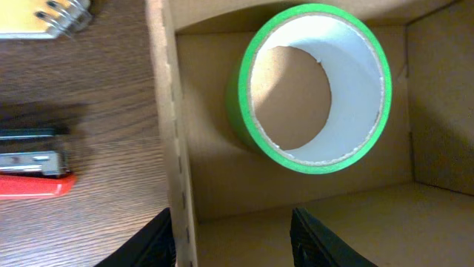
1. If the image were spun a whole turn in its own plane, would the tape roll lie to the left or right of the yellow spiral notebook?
right
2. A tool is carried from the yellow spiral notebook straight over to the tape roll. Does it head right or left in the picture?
right
